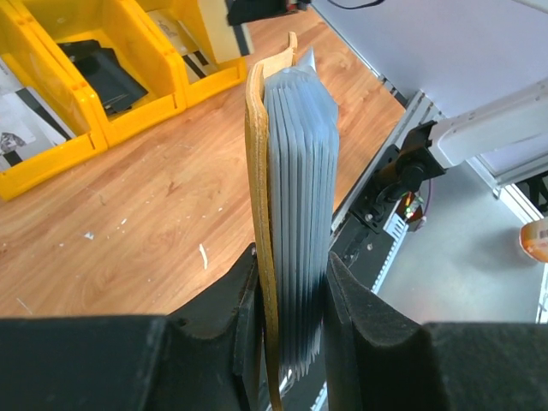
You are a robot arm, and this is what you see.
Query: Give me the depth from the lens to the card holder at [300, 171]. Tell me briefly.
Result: Maybe 8.9 cm.
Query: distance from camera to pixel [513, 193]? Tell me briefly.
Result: About 86.5 cm.
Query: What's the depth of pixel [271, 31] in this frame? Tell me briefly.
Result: About 68.9 cm from the camera.
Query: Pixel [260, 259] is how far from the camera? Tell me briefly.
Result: Roughly 10.3 cm.
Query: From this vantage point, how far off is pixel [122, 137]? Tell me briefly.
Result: Estimated at 46.8 cm.
